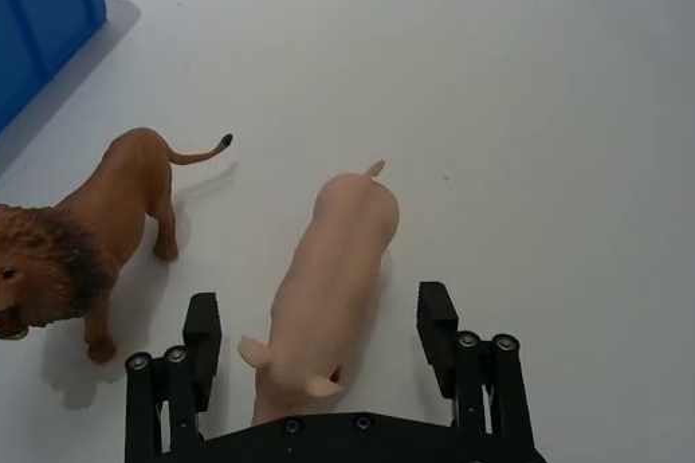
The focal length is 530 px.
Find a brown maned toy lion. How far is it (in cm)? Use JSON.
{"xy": [35, 266], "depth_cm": 12.9}
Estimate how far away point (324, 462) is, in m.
0.103
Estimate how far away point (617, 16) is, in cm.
35.9
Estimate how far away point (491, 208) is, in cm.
23.7
